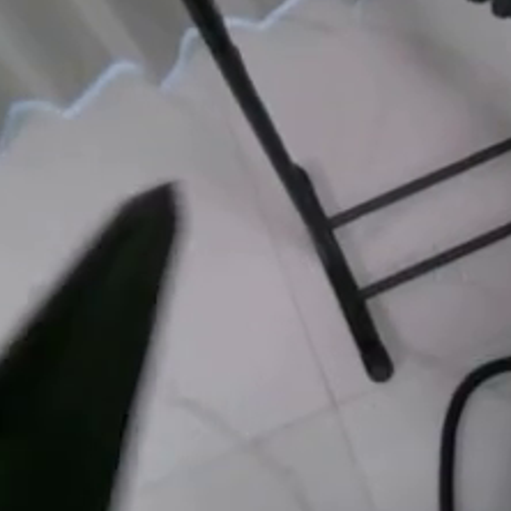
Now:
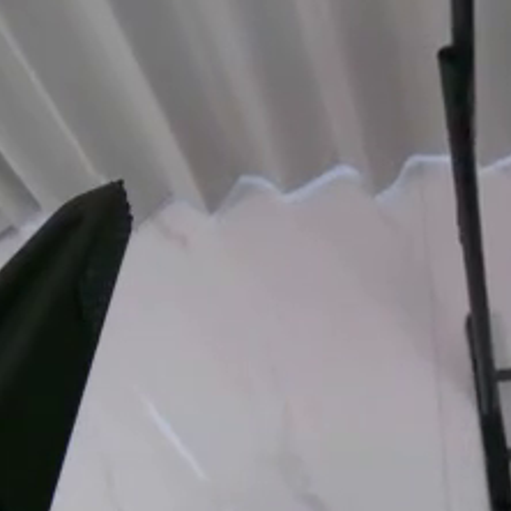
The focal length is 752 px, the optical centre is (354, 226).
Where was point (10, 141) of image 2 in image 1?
out of view
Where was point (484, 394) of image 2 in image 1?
[323, 246]
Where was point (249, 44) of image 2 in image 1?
out of view
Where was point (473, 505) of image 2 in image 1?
[340, 352]
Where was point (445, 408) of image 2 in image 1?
[289, 272]
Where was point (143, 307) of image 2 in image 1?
out of view
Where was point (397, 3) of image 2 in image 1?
out of view
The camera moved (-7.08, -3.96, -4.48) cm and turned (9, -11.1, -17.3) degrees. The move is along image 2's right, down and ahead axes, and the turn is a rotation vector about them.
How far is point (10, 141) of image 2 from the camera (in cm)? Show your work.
In image 1: out of view, so can't triangulate
Depth by eye ≈ 146.5 cm
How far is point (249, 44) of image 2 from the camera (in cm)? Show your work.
In image 1: out of view, so can't triangulate
Depth by eye ≈ 135.1 cm
